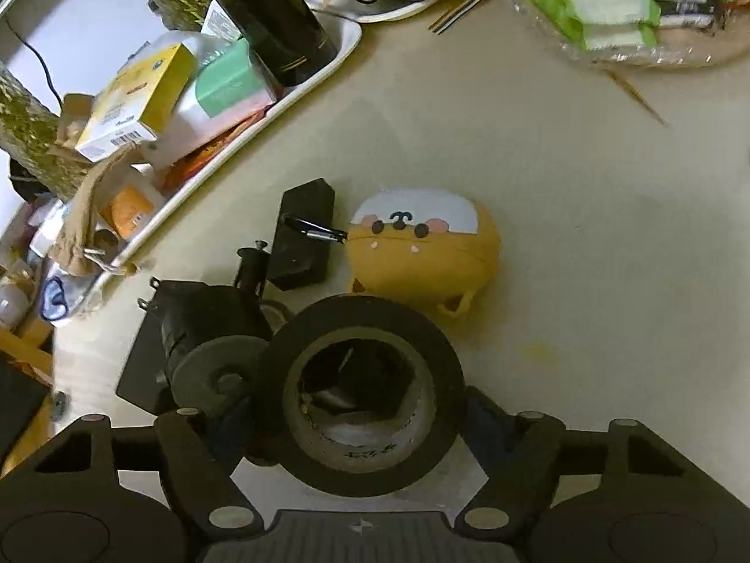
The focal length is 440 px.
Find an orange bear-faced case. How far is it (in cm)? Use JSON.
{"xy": [419, 246], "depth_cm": 17.2}
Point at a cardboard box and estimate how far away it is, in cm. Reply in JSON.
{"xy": [133, 110], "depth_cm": 31.0}
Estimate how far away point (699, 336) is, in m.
0.137
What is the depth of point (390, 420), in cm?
18.3
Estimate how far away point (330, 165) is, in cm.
29.3
